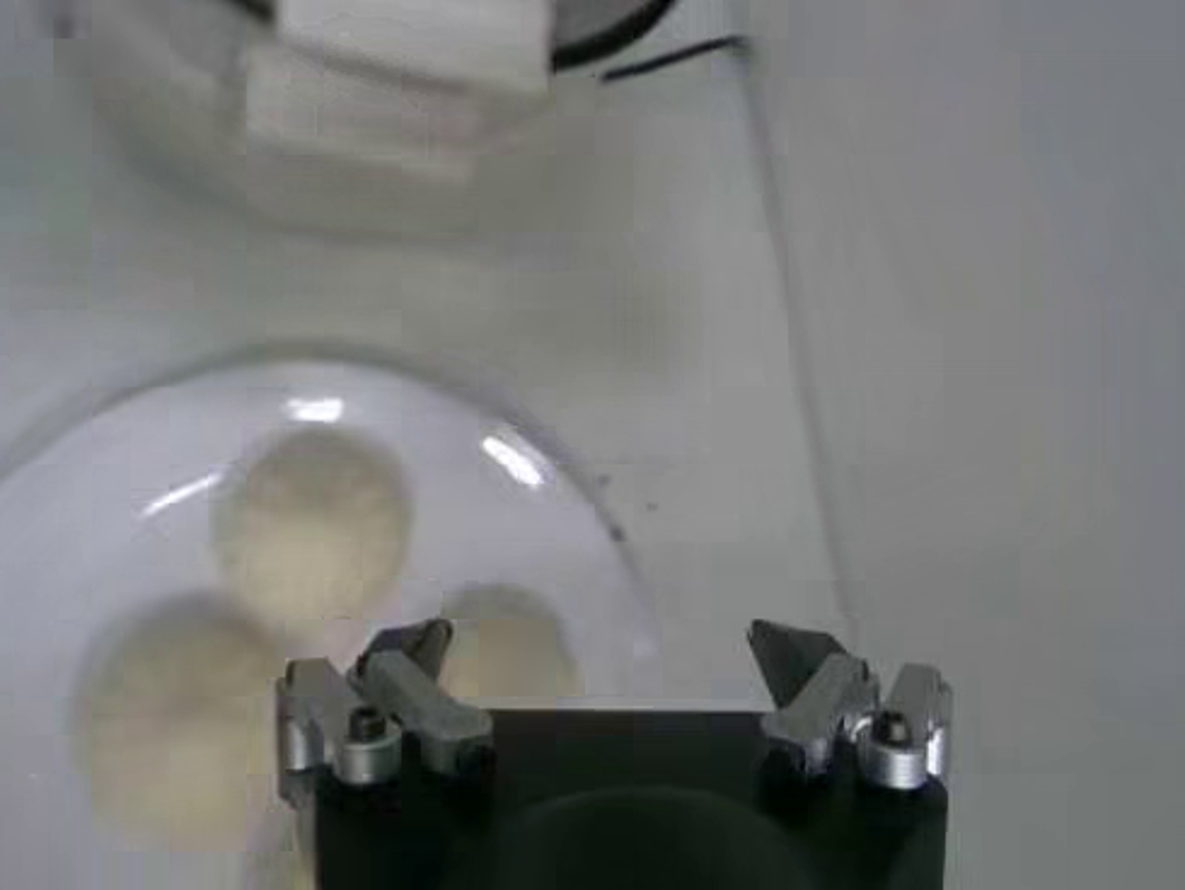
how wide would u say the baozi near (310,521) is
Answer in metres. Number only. 0.092
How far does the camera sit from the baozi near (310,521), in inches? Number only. 13.9
